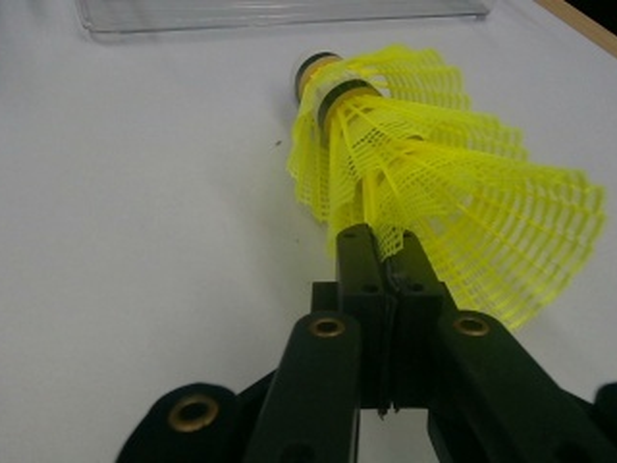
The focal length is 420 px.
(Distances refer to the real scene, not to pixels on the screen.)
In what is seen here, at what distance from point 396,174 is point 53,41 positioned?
0.577 ft

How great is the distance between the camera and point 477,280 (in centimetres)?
12.2

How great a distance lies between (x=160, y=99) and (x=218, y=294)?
9.6 centimetres

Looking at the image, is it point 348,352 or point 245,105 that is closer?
point 348,352

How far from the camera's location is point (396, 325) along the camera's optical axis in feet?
0.253

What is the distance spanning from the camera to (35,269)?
0.127m

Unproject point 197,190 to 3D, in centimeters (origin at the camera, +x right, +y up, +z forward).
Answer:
(-3.9, 1.5, 15.3)

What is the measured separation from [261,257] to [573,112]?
20.2cm

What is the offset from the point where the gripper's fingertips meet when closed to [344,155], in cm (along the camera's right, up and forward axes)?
(-0.6, 2.8, 0.8)

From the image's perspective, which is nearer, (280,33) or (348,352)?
(348,352)

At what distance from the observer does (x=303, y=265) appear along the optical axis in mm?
140

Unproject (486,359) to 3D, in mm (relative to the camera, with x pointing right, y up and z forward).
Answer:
(27, -19, 61)

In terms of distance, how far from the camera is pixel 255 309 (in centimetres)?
12.8

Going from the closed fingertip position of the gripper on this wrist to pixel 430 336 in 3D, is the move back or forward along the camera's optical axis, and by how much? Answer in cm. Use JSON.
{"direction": "back", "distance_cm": 3.8}

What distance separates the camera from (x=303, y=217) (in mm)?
151

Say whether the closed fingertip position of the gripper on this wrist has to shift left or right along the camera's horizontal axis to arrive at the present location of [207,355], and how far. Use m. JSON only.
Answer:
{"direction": "left", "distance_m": 0.044}

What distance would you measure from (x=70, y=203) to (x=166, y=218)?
3.1 cm

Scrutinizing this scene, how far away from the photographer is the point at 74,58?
187mm

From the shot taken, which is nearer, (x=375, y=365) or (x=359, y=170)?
(x=375, y=365)

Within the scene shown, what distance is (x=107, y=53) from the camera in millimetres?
193

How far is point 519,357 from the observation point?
2.40 inches

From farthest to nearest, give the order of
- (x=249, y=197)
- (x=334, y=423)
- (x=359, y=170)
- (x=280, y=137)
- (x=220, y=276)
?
1. (x=280, y=137)
2. (x=249, y=197)
3. (x=220, y=276)
4. (x=359, y=170)
5. (x=334, y=423)

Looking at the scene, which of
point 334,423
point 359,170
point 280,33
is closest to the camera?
point 334,423

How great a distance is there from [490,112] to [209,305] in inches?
6.80

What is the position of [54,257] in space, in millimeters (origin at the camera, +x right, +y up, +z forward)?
(-75, -8, 130)

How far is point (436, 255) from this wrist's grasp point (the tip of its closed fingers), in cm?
2.8

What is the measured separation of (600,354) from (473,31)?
216 millimetres
